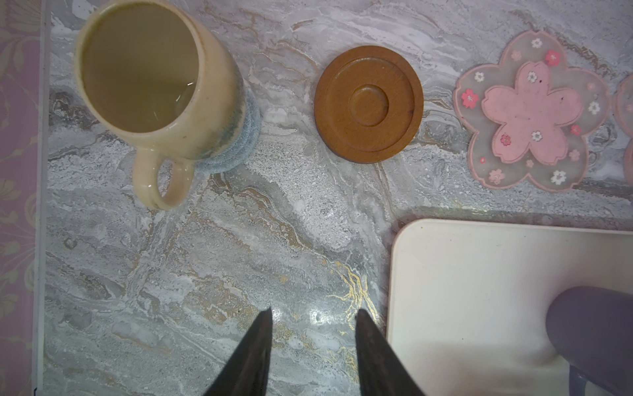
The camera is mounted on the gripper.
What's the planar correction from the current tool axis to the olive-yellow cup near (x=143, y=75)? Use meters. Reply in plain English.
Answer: To center the olive-yellow cup near (x=143, y=75) on the tool axis, the gripper moves 0.136 m to the left and 0.087 m up.
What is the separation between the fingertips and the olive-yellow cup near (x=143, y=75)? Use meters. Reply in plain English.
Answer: The separation between the fingertips and the olive-yellow cup near (x=143, y=75) measures 0.215 m.
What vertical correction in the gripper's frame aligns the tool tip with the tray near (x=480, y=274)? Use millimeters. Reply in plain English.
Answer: For the arm to point straight at the tray near (x=480, y=274), its up/down shift in the gripper's frame is 85 mm down.
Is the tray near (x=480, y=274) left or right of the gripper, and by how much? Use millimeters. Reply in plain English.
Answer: Taken left-right from the claw, the tray near (x=480, y=274) is located 175 mm to the right.
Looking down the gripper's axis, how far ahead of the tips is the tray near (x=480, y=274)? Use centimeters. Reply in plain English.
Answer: In the pointing direction, the distance still to close between the jaws and the tray near (x=480, y=274) is 10.8 cm.
